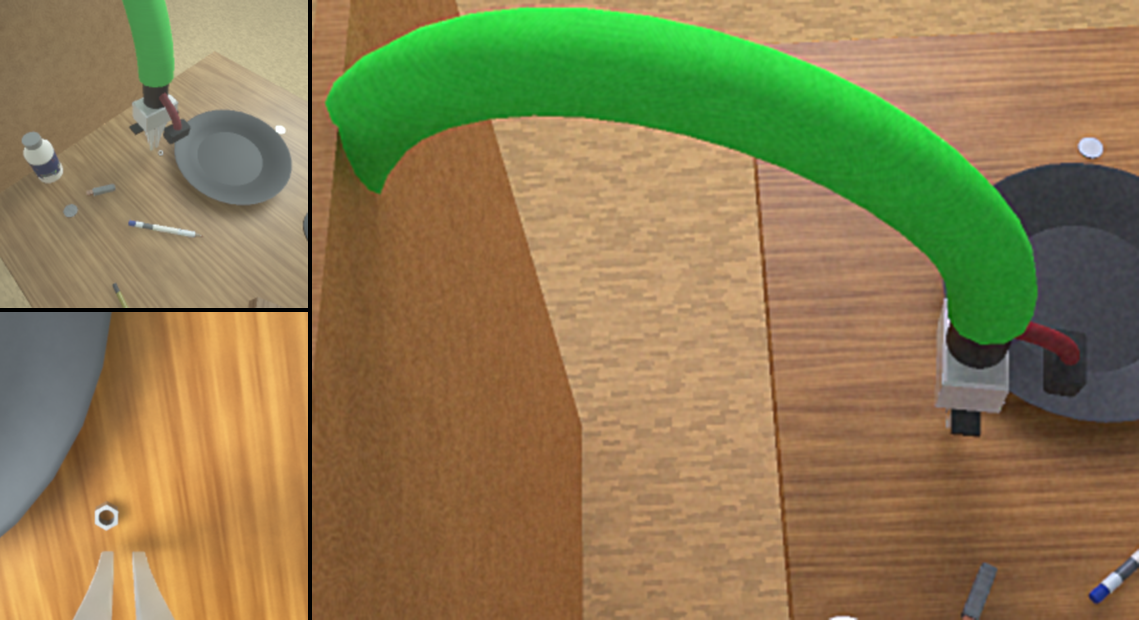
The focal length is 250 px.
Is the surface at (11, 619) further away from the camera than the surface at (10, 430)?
Yes
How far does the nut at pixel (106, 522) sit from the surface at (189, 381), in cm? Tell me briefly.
Roughly 7 centimeters.
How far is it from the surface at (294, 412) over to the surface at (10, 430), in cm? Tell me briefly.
My estimate is 12 centimeters.
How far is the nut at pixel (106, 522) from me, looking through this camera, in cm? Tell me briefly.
11 centimeters.
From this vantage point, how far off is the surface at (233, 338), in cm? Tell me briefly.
I'd say 11 centimeters.
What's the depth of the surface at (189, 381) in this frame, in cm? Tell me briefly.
Roughly 11 centimeters from the viewpoint.
